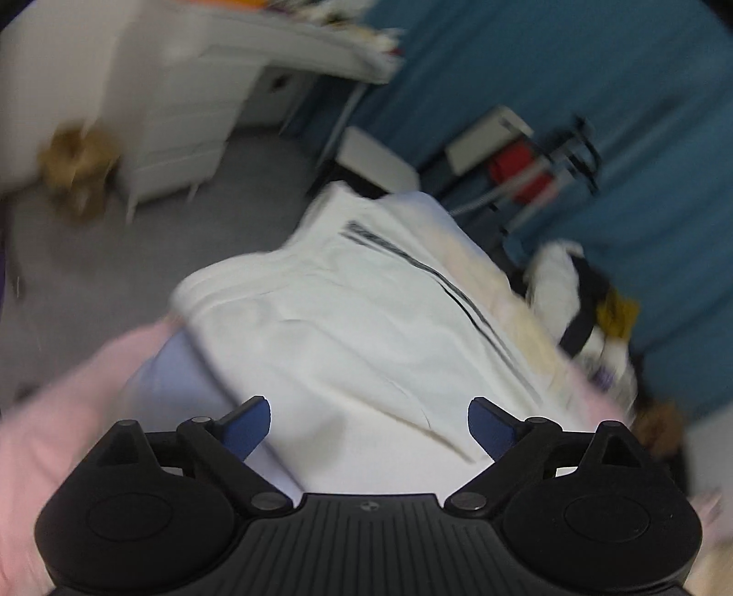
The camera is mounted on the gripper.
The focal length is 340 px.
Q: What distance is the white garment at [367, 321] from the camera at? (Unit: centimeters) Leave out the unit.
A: 39.2
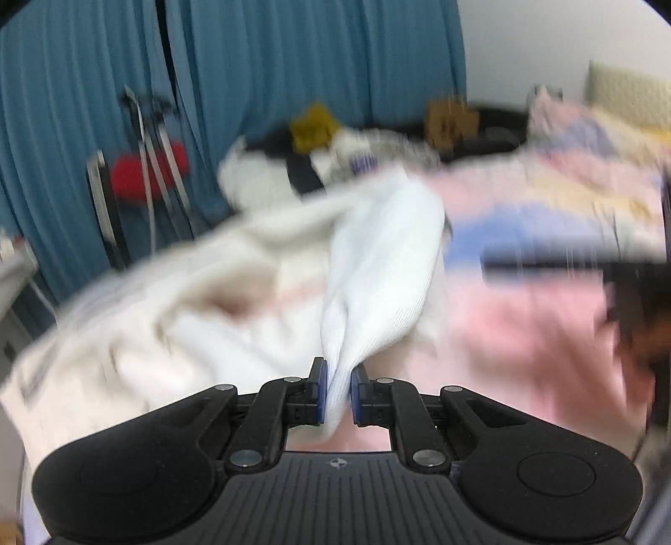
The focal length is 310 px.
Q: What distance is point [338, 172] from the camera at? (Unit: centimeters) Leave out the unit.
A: 119.8
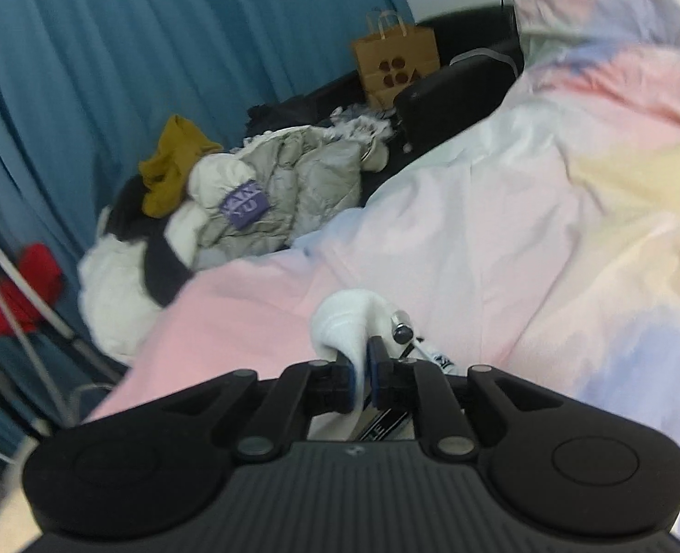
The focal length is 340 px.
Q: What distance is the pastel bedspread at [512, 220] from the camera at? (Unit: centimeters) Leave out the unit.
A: 23.7
